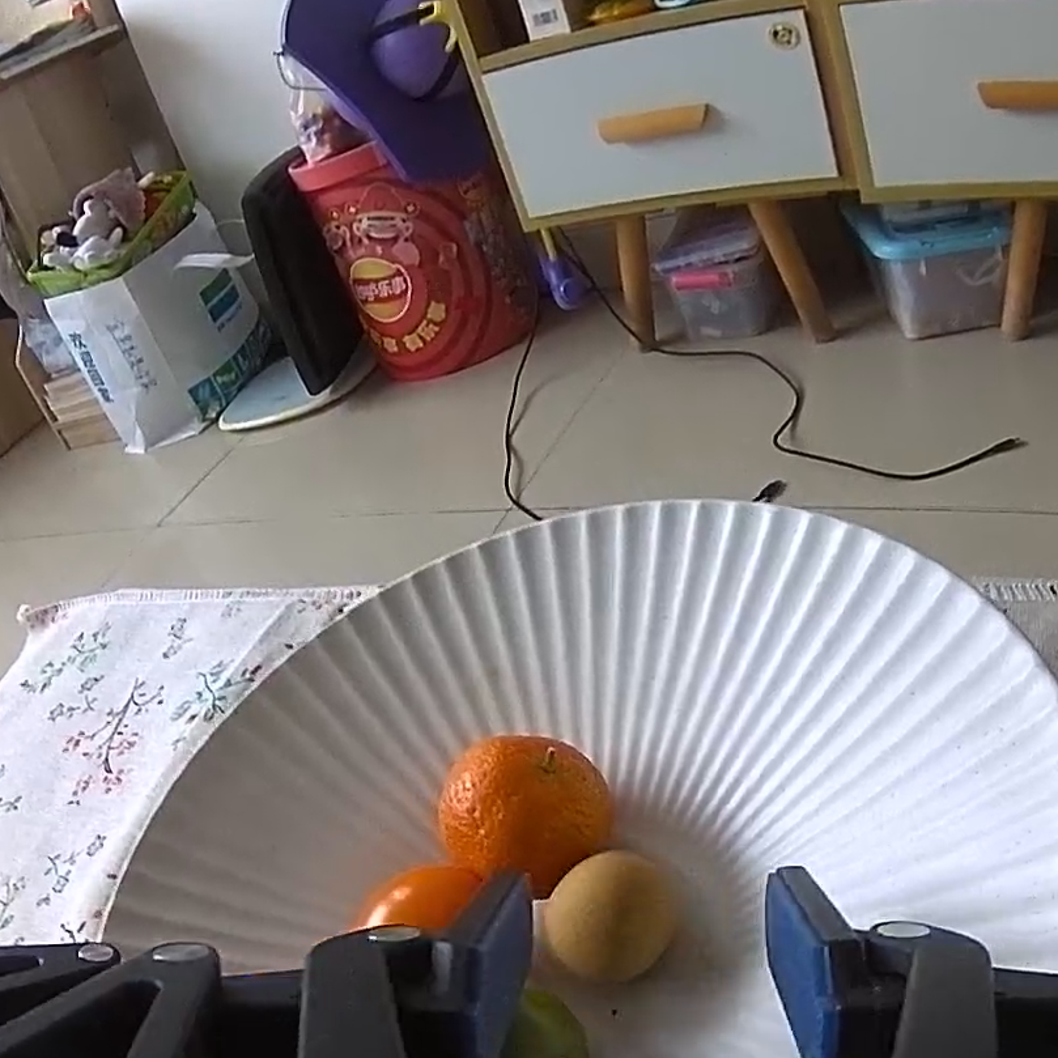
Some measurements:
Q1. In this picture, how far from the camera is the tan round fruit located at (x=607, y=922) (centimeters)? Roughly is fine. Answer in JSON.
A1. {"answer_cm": 18}

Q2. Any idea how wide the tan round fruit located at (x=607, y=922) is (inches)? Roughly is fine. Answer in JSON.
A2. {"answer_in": 1}

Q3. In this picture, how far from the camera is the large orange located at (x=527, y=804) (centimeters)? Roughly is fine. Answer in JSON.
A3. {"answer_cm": 19}

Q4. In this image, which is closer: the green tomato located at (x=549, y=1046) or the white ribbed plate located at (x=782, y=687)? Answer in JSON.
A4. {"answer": "green tomato"}

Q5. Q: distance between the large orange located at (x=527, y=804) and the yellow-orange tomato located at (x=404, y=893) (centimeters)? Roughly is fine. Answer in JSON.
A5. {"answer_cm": 3}

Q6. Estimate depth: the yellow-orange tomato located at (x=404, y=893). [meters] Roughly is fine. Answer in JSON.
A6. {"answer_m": 0.19}

